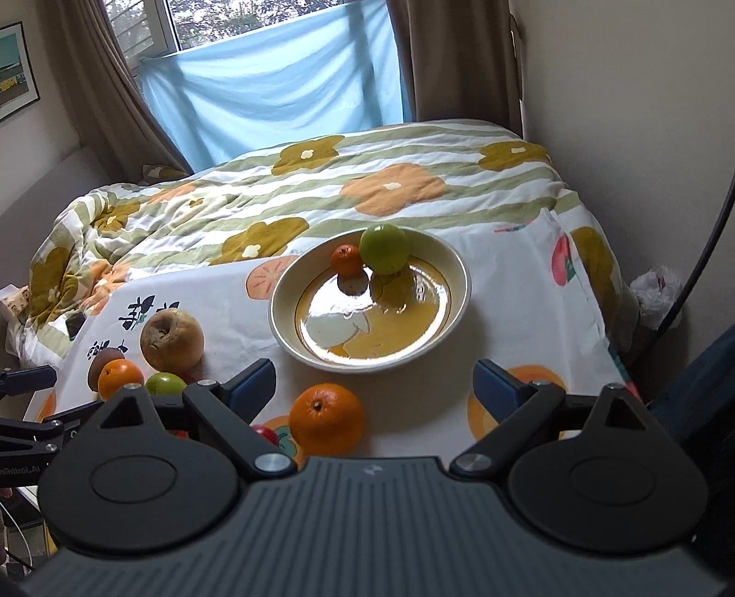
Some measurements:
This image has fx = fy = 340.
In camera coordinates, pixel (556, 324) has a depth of 291 millimetres.
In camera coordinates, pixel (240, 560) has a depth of 32 millimetres.
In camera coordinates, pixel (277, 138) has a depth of 1566 millimetres.
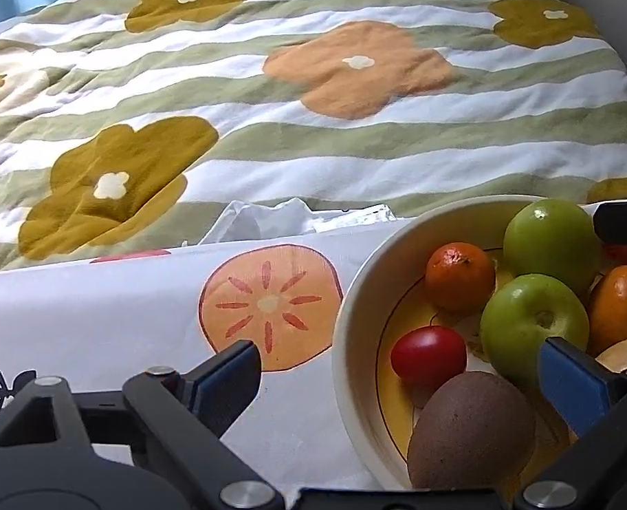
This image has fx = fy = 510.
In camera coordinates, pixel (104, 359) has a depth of 270 millimetres.
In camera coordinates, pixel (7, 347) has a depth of 278 millimetres.
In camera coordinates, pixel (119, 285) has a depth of 303 millimetres.
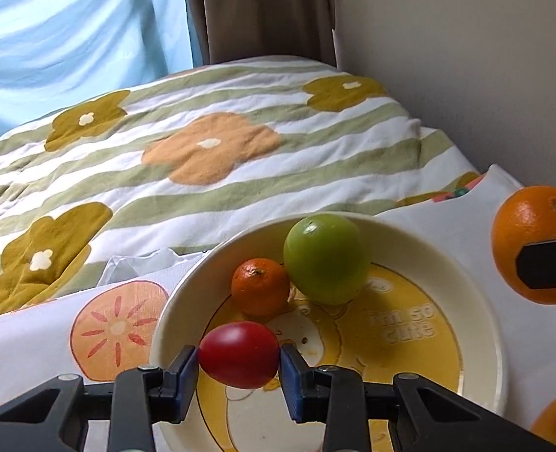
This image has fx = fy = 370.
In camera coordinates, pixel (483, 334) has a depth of 184 millimetres.
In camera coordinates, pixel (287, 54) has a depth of 1317 millimetres.
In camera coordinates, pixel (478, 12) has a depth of 644 millimetres.
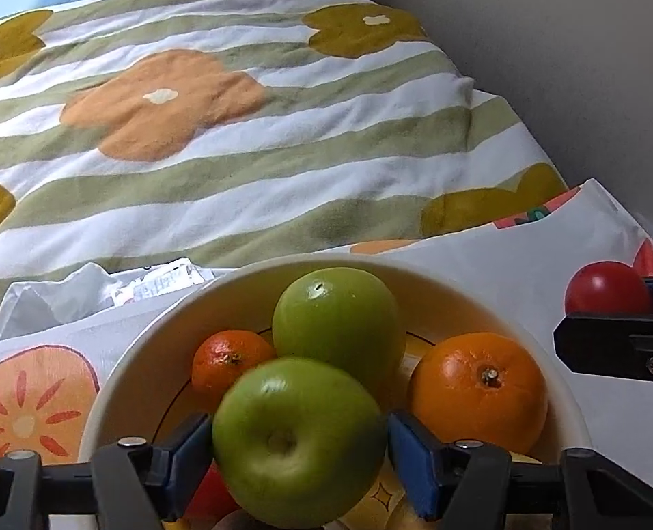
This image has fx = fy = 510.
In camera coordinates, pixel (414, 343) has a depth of 234 millimetres.
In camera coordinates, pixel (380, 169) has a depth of 593 millimetres.
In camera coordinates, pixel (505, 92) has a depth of 922 millimetres.
